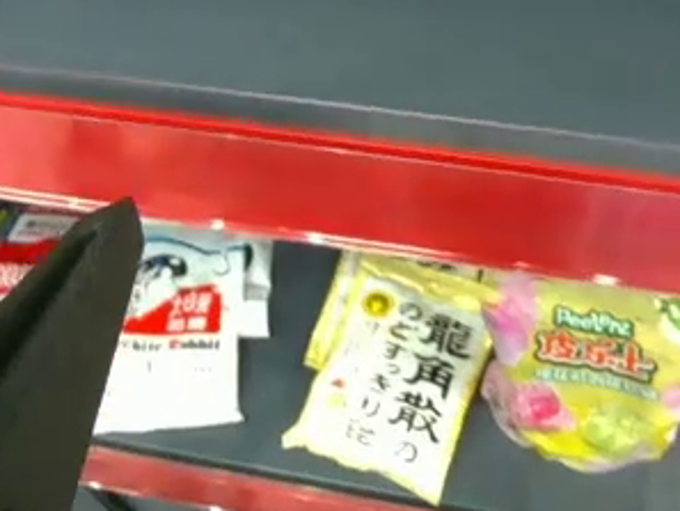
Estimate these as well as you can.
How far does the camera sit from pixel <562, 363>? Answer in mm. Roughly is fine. About 522 mm.
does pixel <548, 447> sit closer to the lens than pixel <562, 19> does Nope.
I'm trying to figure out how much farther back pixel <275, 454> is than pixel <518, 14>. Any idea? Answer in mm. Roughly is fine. About 348 mm.
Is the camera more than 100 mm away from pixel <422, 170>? Yep.
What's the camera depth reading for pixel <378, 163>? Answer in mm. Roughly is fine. About 242 mm.
